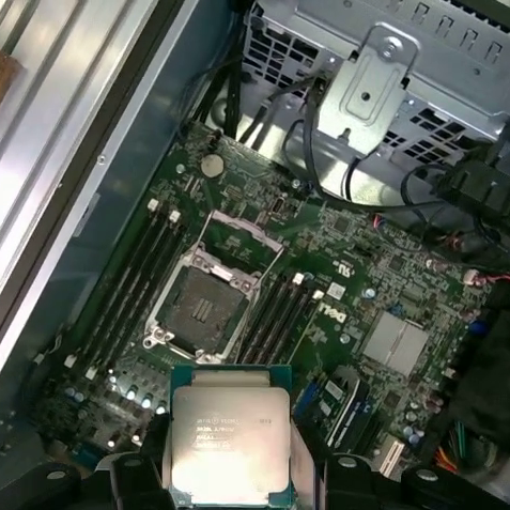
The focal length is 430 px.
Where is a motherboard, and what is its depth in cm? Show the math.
Location: (233, 269)
Edge pixels: (103, 273), (420, 442)
Size in the image = √((420 - 103)² + (442 - 273)²) = 359 px
Physical size ≈ 30.7 cm
Depth = focal length × physical size / size in the image = 430 × 30.7 / 359 = 36.8 cm
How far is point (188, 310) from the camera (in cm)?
36.5
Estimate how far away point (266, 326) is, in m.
0.362
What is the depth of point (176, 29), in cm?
21.9
